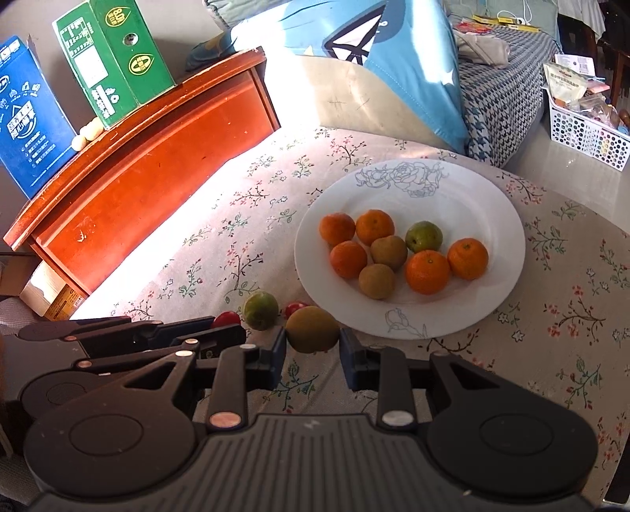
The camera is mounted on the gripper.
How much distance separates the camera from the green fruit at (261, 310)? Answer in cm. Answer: 22.3 cm
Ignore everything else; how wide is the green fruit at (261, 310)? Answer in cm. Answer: 2.7 cm
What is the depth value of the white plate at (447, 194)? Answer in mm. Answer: 259 mm
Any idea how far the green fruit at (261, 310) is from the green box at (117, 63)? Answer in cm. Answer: 36.3 cm
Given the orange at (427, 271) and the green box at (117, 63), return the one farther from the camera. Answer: the green box
